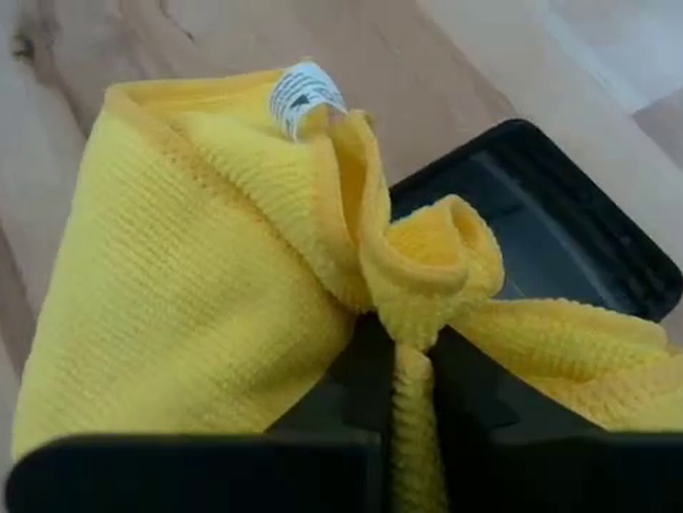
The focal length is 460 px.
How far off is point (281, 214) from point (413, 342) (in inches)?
1.54

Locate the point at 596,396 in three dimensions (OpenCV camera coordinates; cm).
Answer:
(5.2, 2.9, 9.2)

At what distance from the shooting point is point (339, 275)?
97 millimetres

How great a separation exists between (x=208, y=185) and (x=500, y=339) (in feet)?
0.237

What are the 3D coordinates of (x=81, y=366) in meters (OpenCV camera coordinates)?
(-0.056, 0.024, 0.103)

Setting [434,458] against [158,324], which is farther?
[158,324]

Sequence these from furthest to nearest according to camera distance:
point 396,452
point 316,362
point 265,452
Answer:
point 316,362 → point 396,452 → point 265,452

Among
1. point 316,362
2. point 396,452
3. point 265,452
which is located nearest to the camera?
point 265,452

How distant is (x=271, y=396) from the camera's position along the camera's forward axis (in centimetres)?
9.7

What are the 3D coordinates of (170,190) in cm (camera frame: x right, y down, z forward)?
(-3.9, -1.5, 10.7)

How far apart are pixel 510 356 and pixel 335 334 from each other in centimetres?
3.7

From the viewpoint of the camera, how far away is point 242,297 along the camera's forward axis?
0.329 ft

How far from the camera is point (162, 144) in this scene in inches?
4.37

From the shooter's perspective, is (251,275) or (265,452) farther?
(251,275)

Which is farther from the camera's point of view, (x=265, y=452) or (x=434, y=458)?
(x=434, y=458)

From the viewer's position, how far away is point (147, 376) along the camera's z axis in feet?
0.327

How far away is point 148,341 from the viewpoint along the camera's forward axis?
10.1cm

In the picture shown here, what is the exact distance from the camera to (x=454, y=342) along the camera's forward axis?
87mm

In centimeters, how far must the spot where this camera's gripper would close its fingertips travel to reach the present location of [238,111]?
7.1

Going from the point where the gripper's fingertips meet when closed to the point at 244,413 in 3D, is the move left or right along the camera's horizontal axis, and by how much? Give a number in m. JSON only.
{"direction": "left", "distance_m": 0.036}

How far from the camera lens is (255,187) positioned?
0.341 ft

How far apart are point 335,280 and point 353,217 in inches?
0.61

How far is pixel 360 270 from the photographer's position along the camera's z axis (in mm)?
97

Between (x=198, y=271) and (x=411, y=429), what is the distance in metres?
0.056

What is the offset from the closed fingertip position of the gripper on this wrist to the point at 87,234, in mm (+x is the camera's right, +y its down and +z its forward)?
(-75, -24, 2)

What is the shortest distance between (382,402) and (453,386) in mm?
13
